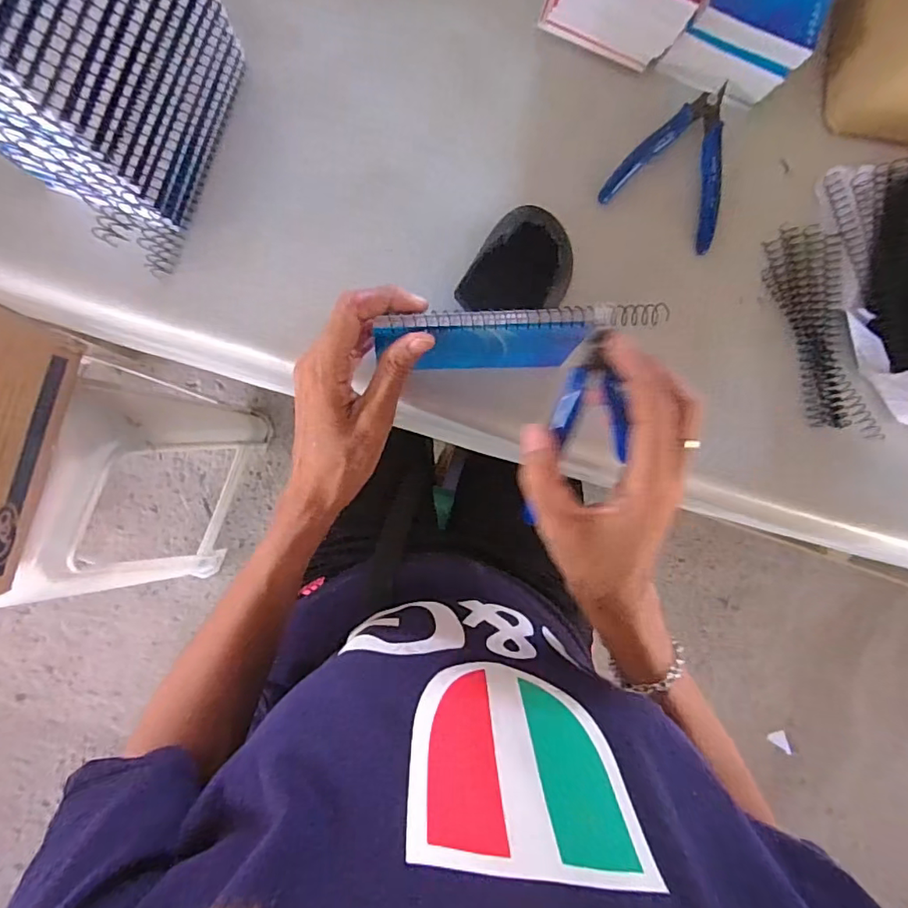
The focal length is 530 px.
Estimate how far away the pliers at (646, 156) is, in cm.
39.5
